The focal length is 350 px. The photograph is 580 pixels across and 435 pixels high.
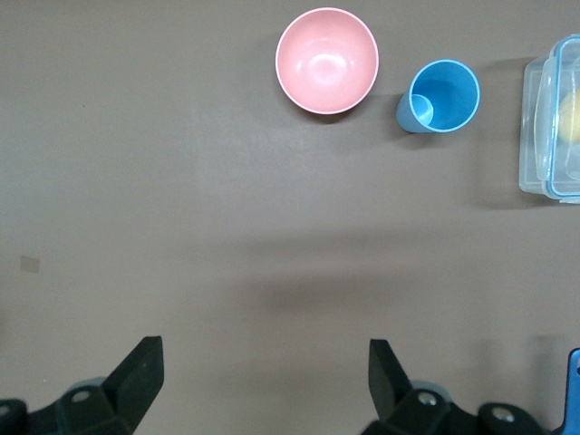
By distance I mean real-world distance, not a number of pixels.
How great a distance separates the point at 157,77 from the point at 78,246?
0.286 m

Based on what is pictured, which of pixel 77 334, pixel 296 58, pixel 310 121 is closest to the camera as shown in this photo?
pixel 296 58

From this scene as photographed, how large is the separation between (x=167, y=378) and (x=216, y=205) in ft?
0.967

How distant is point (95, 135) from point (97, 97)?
2.21 inches

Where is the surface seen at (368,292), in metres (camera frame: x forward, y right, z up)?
(0.545, 0.118, -0.114)

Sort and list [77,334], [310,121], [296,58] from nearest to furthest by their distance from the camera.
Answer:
1. [296,58]
2. [310,121]
3. [77,334]

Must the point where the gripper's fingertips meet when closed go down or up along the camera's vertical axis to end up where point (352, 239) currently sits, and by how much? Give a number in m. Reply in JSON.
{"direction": "up", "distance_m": 0.028}

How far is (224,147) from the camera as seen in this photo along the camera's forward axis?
0.524 meters

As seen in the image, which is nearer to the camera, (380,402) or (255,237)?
(380,402)

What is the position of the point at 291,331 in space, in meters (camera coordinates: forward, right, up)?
(0.554, -0.002, -0.177)

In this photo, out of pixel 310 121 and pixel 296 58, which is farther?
pixel 310 121

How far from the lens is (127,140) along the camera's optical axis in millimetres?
525

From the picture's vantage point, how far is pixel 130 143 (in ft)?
1.722

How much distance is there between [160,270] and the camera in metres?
0.545

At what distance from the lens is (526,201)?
0.527 m

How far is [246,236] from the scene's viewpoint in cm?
53.8

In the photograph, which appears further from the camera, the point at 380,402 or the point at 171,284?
the point at 171,284

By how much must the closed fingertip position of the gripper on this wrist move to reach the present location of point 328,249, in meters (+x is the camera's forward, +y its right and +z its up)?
(0.375, 0.066, 0.013)

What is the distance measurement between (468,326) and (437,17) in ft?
1.534

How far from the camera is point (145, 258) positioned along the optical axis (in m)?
0.543

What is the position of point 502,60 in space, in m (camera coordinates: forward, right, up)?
(0.505, 0.306, 0.231)

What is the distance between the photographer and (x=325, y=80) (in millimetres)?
499

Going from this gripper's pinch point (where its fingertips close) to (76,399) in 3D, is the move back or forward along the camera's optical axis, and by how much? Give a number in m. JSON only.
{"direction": "back", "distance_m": 0.061}

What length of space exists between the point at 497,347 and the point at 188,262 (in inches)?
19.93

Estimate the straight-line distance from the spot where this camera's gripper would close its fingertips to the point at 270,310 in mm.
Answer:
396

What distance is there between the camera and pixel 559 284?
540 mm

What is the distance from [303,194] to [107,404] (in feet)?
1.446
